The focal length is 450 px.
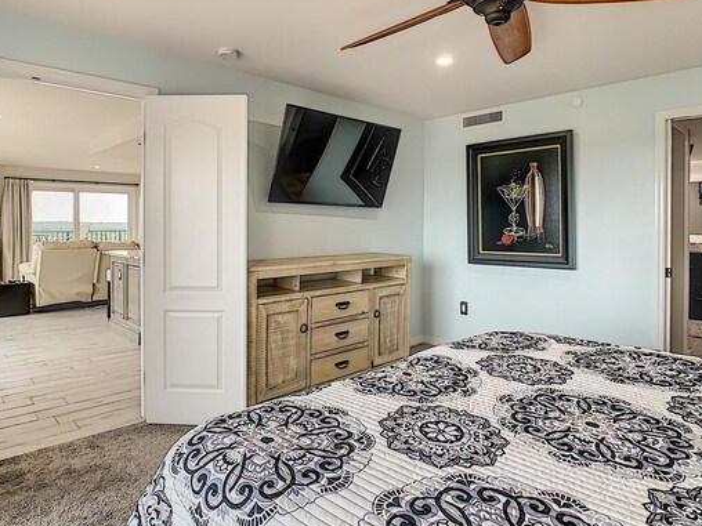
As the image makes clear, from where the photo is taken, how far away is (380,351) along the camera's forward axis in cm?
399

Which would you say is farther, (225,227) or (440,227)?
(440,227)

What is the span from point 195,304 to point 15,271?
7.72 meters

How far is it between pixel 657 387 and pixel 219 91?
3059 millimetres

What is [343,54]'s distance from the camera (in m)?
2.96

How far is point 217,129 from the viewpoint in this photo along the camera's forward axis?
285cm

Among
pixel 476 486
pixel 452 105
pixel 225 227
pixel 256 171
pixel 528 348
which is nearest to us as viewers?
pixel 476 486

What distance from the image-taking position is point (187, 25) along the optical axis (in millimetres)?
2502

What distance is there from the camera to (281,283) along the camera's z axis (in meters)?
3.64

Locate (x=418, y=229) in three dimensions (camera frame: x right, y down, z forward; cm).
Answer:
(71, -36, 492)

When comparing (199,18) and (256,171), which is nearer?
(199,18)

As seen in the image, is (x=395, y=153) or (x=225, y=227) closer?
(x=225, y=227)

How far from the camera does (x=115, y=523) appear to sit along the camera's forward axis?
190 centimetres

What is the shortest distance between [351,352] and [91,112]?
3.73 metres

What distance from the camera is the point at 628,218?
3706mm

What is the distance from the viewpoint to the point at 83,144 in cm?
634

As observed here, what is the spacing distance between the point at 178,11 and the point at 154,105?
65 cm

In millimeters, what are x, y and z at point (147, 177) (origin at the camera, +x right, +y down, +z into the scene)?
(-1293, -544, 2783)

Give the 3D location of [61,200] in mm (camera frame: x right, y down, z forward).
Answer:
(-6017, -1294, 9029)

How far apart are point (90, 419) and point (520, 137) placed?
161 inches

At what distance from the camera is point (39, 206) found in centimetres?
873

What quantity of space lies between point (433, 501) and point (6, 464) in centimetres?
252

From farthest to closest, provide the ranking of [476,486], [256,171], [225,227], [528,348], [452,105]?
[452,105]
[256,171]
[225,227]
[528,348]
[476,486]
